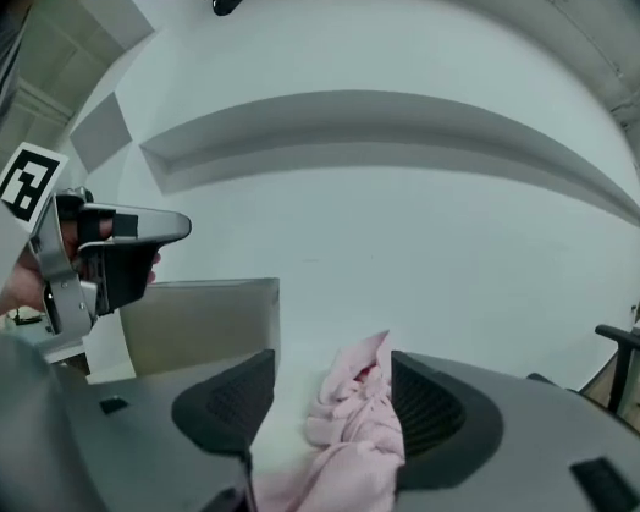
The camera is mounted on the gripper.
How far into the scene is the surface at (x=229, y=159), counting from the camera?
57.4 cm
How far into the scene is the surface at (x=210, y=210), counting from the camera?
56.5 cm
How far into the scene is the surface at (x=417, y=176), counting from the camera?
51.1 cm
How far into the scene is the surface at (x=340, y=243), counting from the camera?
51.7 cm
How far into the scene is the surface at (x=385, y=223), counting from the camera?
50.9 cm
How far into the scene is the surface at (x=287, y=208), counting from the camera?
54.0 cm
